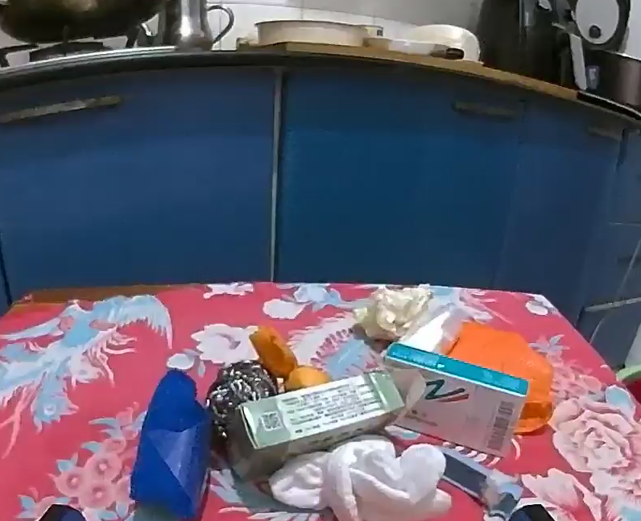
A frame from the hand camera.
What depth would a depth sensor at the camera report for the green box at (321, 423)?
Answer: 232 millimeters
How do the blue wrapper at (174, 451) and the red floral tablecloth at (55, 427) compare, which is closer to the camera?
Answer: the blue wrapper
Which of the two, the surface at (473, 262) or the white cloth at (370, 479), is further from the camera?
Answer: the surface at (473, 262)
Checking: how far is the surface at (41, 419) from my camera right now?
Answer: 289 millimeters
